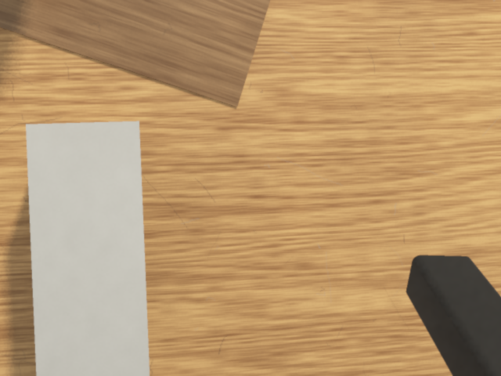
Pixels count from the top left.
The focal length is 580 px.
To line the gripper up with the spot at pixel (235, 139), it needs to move 0.7 in to the right.
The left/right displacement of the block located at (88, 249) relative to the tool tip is 1.3 in to the left.
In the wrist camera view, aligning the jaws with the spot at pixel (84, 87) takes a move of 1.7 in to the left and 0.4 in up.
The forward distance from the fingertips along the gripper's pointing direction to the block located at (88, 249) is 1.9 in.
